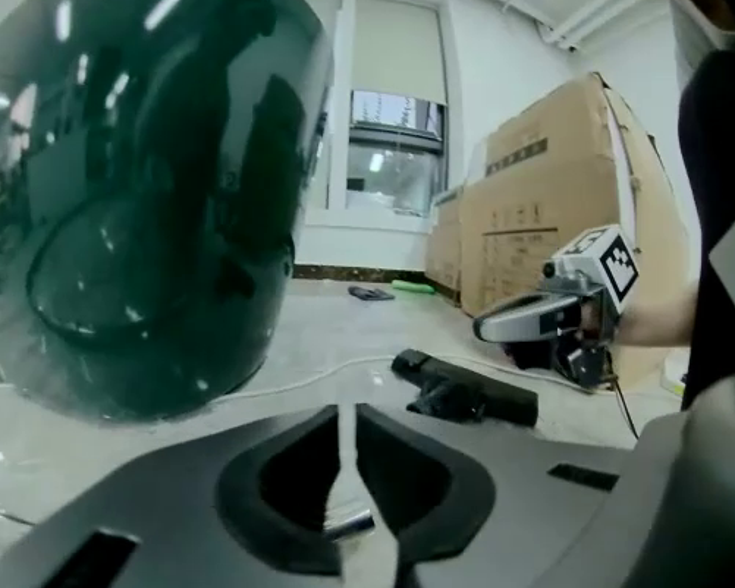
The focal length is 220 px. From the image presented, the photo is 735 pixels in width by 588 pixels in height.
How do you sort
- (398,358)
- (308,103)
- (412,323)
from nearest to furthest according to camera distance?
1. (308,103)
2. (398,358)
3. (412,323)

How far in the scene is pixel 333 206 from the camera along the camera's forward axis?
1.338 metres

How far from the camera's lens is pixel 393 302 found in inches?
36.99

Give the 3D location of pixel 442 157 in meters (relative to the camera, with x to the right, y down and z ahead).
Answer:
(0.597, -1.057, 1.551)

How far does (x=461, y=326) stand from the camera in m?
0.707

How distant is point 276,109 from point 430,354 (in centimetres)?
53.5

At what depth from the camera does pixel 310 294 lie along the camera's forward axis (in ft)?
3.216

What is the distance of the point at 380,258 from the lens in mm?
1374

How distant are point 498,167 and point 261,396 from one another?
83.9 cm

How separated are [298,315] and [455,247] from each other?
70.6 centimetres

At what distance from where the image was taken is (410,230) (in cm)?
136.4

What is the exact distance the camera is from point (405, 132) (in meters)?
1.471

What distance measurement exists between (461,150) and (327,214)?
1040 mm

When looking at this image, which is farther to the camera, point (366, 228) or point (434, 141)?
point (434, 141)

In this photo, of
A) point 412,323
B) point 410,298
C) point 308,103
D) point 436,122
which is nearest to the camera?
point 308,103

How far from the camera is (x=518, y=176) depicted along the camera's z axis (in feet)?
1.646

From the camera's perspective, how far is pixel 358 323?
0.670 meters

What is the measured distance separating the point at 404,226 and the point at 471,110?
3.345ft

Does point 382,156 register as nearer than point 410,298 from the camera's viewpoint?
No

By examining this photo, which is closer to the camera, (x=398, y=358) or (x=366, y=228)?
(x=398, y=358)

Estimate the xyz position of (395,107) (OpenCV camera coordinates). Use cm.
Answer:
(24.2, -142.3, 141.7)

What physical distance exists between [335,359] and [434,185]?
1.651m

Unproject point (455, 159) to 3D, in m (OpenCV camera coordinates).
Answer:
(0.653, -0.975, 1.437)
